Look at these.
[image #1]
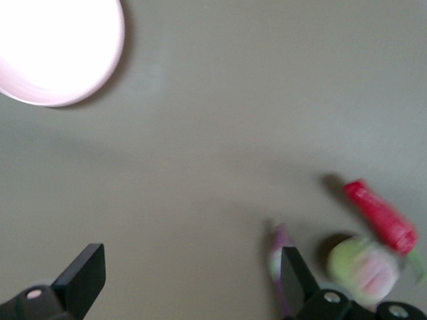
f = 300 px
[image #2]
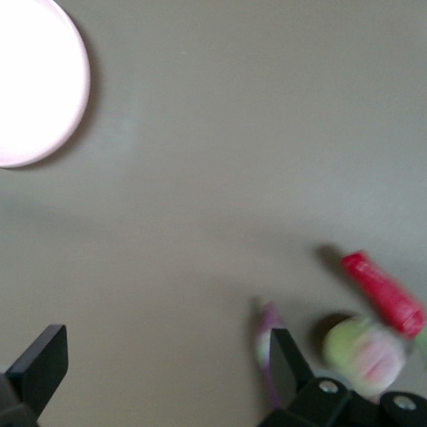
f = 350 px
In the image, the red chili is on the right.
